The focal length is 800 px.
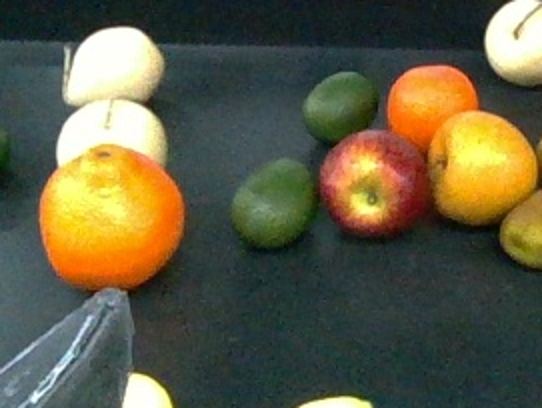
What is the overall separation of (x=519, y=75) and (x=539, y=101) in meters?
0.035

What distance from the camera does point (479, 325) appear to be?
552 millimetres

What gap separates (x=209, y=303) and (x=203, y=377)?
70 millimetres

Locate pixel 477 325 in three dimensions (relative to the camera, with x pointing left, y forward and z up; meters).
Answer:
(-0.144, 0.552, -0.085)

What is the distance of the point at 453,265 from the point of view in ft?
1.972

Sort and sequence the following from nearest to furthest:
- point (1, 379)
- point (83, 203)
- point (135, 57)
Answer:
point (1, 379)
point (83, 203)
point (135, 57)

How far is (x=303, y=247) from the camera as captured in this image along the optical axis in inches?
24.99

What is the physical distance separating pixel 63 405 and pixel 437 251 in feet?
1.804

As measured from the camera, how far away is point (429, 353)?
537 mm

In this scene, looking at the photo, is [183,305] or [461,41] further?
[461,41]

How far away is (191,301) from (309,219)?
0.110m

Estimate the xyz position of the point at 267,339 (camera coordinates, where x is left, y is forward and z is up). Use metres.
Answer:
(0.001, 0.562, -0.092)

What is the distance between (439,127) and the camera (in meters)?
0.675

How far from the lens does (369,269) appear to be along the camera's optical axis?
0.609m

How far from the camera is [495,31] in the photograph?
0.818 meters

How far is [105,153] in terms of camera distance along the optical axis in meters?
0.591

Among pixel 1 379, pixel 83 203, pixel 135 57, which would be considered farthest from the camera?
pixel 135 57

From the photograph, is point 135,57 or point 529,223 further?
point 135,57

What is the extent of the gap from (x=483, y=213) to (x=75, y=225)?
0.300 meters

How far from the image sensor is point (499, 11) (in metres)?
0.831

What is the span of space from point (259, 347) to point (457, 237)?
0.183m

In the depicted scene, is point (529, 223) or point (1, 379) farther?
point (529, 223)

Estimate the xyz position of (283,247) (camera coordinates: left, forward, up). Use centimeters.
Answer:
(-1.1, 63.8, -3.3)
